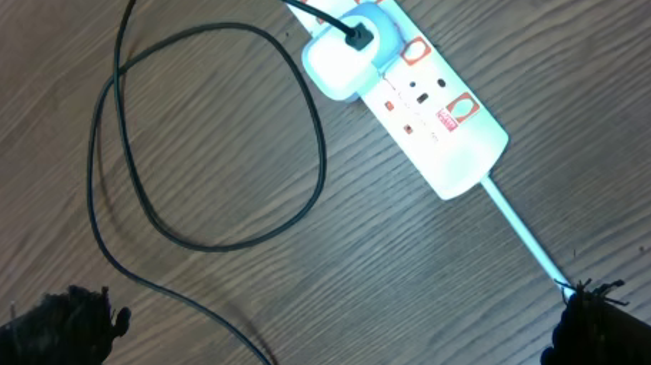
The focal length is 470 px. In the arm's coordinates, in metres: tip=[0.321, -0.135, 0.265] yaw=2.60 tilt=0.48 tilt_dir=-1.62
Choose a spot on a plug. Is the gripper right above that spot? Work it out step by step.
Plug: pixel (350, 60)
Spot straight below the gripper: (424, 186)
Offset right in the image ~ -0.046 m
Offset up in the image ~ 0.090 m
Image right, in the arm's axes = (cos(yaw), sin(yaw)) = (cos(2.60), sin(2.60)) = (-0.857, 0.516)
Image up, in the arm's axes = (-sin(yaw), cos(yaw)) = (-0.516, -0.857)
Move = offset right * image right + offset up * image up = -0.046 * (-0.857, 0.516) + 0.090 * (-0.516, -0.857) = (-0.007, -0.101) m
Goal = tip + move = (0.321, -0.135) + (-0.007, -0.101) = (0.314, -0.236) m
Length of the move = sqrt((-0.007)**2 + (-0.101)**2) = 0.101 m
Lined up (within 0.02 m)? 0.101 >= 0.02, so no
